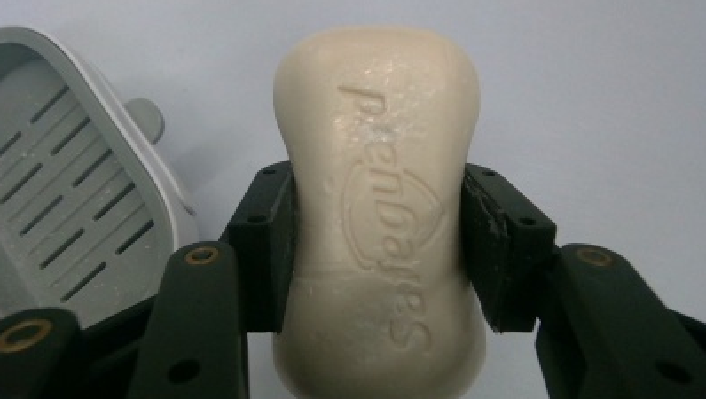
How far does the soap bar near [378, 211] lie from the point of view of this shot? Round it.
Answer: 0.08 metres.
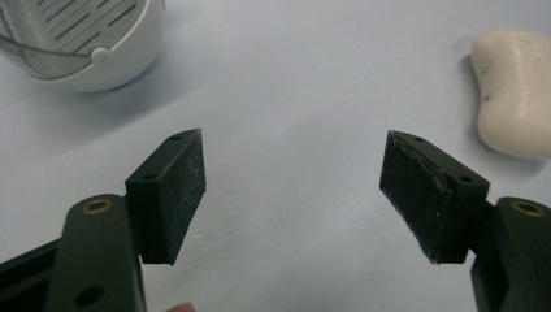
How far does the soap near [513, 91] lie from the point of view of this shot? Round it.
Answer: 0.17 metres.
